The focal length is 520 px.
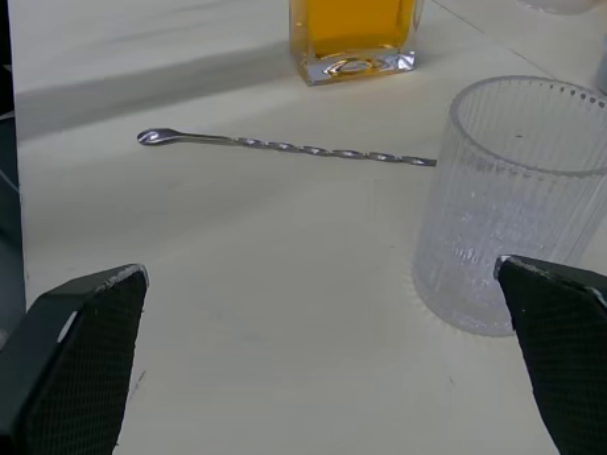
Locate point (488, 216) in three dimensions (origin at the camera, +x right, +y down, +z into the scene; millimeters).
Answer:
(72, -4, 205)

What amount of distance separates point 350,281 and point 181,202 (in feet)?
0.36

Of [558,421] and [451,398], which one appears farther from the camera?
[451,398]

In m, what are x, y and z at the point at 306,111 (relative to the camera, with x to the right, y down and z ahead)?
(0.002, -0.083, 0.373)

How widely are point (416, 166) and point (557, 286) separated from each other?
251 mm

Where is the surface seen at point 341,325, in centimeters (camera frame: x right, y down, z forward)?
(1.7, 4.5, 24.3)

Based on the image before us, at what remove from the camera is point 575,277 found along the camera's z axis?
0.278 feet

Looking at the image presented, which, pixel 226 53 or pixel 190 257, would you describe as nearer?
pixel 190 257

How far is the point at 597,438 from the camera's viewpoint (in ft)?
0.25

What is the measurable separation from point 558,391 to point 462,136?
5.15 inches

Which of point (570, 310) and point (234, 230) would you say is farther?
point (234, 230)

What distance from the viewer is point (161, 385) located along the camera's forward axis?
21.5 cm

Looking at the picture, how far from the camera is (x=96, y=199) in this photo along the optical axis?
29.8 centimetres

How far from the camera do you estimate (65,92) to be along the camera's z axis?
38.1cm

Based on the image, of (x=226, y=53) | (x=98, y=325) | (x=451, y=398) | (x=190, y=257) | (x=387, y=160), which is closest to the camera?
(x=98, y=325)

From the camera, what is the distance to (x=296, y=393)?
21.6cm

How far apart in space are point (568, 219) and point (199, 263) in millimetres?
167

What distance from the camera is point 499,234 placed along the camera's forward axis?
0.21 meters

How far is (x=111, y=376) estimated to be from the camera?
0.08 m

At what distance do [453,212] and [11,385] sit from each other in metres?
0.19

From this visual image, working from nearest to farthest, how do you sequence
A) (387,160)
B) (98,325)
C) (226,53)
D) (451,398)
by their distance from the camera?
(98,325) → (451,398) → (387,160) → (226,53)

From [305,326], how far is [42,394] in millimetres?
187

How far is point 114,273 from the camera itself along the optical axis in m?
0.09
